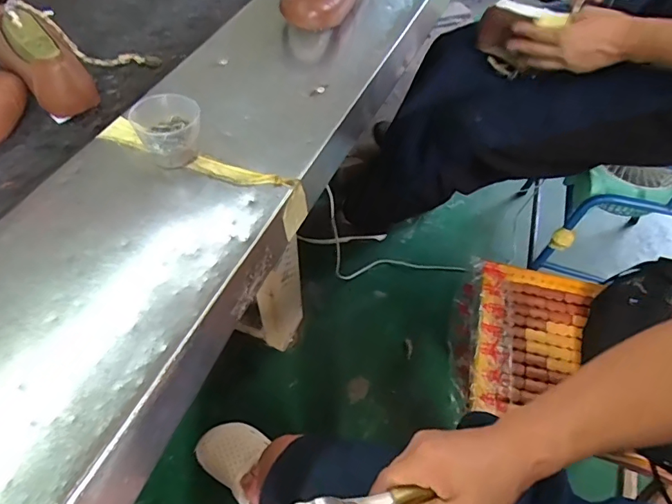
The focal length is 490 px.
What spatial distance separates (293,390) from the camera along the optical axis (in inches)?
40.77

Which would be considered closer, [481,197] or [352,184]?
[352,184]

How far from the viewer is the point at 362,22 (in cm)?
67.2

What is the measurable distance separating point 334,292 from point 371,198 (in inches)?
9.33

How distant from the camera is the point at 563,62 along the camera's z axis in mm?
729

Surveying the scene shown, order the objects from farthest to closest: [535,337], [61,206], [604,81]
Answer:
1. [604,81]
2. [535,337]
3. [61,206]

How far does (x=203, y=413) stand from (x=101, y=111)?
0.661m

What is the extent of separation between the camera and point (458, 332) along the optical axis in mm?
724

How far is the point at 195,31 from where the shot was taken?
697 millimetres

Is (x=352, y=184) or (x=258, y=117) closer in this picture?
(x=258, y=117)

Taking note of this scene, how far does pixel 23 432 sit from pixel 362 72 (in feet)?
1.686

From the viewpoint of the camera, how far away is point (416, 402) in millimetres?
1004

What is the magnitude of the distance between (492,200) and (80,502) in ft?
3.760

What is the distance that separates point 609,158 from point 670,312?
29.8cm

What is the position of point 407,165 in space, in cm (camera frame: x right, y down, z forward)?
(14.5, -17.5, 98.7)

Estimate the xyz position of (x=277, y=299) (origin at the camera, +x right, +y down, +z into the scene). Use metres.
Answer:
(-0.107, 0.087, 0.891)

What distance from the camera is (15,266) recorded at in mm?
403

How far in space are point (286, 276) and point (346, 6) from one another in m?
0.465

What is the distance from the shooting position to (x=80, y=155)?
0.500 metres

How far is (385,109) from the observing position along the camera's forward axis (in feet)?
4.573

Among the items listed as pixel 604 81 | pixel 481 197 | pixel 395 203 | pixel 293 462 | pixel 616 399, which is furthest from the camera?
pixel 481 197

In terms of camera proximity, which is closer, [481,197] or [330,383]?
[330,383]

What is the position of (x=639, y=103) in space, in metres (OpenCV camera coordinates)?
(0.430, -0.210, 0.690)
